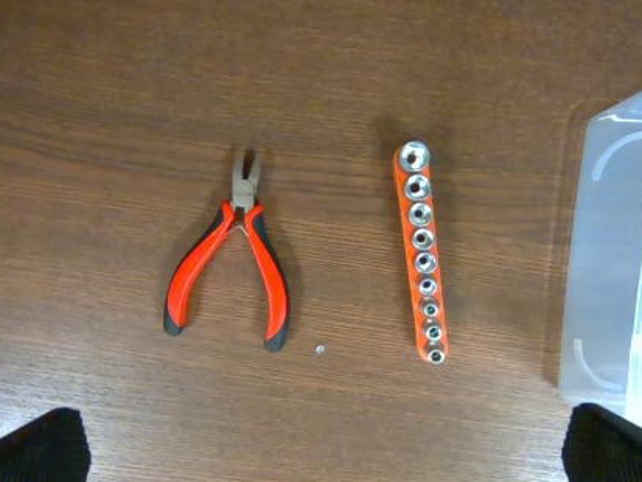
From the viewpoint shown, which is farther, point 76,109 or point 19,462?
point 76,109

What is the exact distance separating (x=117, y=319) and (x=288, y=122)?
152 millimetres

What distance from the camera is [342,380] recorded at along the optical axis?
11.51 inches

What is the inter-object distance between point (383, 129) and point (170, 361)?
0.598 feet

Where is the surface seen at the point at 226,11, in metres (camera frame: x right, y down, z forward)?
(-0.053, -0.128, 0.285)

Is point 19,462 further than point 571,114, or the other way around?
point 571,114

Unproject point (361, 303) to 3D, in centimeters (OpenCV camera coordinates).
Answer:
(2.3, 3.6, 29.0)

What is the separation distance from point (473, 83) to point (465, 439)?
0.670 ft

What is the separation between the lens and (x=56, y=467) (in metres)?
0.09

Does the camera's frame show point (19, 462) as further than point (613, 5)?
No

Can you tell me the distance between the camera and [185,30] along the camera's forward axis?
0.29 m

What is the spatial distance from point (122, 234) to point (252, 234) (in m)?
0.08

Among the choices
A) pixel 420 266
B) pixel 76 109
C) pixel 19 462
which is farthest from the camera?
pixel 76 109

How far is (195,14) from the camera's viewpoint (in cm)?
28.6

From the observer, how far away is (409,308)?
28.8 centimetres

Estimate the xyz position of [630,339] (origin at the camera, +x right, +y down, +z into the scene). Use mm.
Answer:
(120, 38, 192)

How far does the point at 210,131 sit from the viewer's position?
0.947 feet

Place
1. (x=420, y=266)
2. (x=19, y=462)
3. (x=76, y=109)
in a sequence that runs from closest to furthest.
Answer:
(x=19, y=462) → (x=420, y=266) → (x=76, y=109)

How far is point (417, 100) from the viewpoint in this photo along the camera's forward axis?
283mm

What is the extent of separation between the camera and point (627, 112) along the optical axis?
276mm

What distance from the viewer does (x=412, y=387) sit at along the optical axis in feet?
0.95

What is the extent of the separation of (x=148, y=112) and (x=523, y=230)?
8.77 inches

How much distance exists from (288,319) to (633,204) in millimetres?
205
